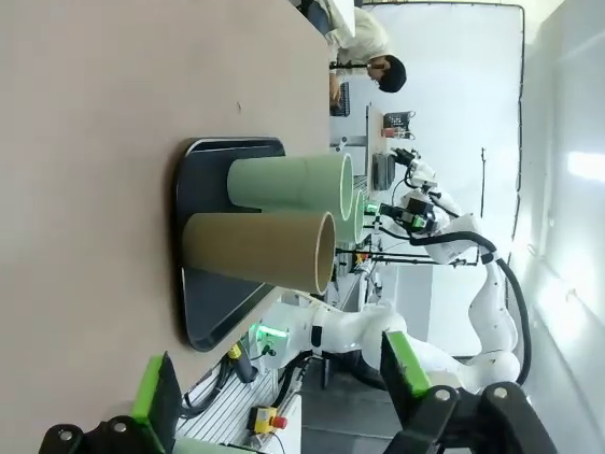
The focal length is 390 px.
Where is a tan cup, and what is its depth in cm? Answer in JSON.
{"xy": [277, 249], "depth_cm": 37.8}
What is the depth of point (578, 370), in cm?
221.0
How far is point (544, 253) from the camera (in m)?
3.423
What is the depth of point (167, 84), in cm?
38.5
